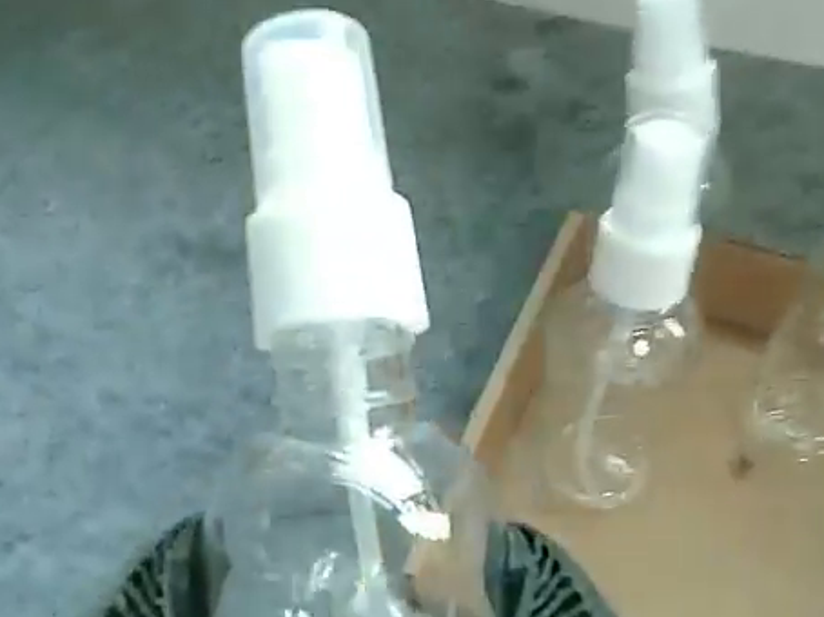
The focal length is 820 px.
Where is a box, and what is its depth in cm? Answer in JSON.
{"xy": [770, 587], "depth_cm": 26.2}
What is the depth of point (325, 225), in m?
0.104
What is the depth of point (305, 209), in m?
0.105
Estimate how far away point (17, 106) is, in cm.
44.6
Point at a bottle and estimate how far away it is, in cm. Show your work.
Pixel: (621, 332)
Edge pixels: (570, 289), (700, 341)
Size in the image = sqrt((700 - 570)^2 + (341 - 289)^2) = 140 px
True size: about 3.7 cm
Depth = focal length * true size / size in the image = 820 * 3.7 / 140 = 21.7 cm
